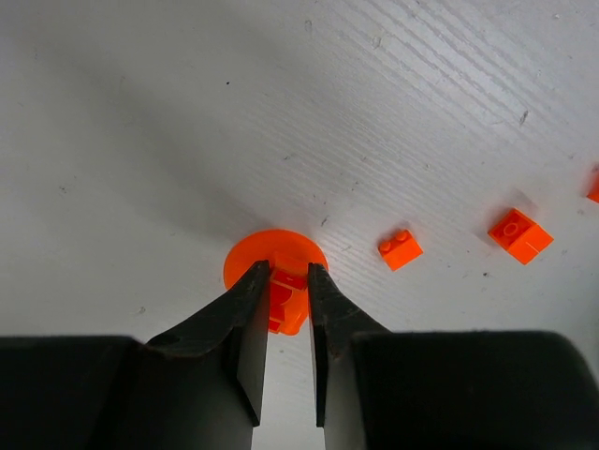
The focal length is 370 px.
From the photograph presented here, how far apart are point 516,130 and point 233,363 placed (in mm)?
139

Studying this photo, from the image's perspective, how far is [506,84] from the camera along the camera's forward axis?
135 mm

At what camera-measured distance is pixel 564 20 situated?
0.414 feet

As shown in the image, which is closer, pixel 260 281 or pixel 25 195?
pixel 260 281

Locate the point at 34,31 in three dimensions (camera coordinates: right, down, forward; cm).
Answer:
(-8.6, -6.4, 11.7)

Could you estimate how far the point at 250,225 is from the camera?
154mm

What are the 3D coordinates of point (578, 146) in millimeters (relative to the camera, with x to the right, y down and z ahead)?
(113, -34, 148)

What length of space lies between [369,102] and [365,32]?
0.91 inches

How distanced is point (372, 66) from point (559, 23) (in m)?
0.067

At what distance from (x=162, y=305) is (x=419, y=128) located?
0.136 m

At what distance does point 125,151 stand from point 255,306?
8.3 centimetres

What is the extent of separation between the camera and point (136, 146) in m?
0.136

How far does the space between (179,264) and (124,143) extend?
0.055 meters

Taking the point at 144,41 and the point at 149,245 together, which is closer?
the point at 144,41

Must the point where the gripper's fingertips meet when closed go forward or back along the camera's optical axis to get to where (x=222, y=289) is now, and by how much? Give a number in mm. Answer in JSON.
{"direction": "forward", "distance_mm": 18}

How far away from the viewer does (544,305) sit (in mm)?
187

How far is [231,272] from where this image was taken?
0.529 ft

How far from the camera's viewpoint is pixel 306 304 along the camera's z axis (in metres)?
0.162

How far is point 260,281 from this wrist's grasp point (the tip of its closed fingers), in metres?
0.032

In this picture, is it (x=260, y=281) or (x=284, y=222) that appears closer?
(x=260, y=281)

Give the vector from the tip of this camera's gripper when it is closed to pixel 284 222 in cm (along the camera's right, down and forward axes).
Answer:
(-0.2, -1.9, 0.5)

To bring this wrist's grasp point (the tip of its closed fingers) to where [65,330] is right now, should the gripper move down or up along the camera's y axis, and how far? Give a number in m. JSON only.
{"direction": "down", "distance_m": 0.031}

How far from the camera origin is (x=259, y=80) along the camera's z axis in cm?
12.8

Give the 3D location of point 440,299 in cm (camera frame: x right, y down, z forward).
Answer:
(6.8, 3.4, 18.0)

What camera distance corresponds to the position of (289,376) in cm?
19.7
